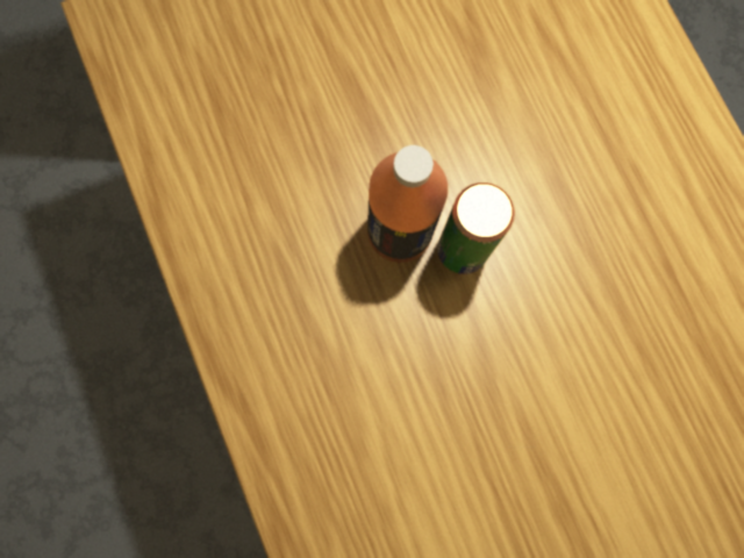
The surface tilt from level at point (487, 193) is 0°.
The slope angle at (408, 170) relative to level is 0°.
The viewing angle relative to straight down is 12°.
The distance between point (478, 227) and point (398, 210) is 7 cm.
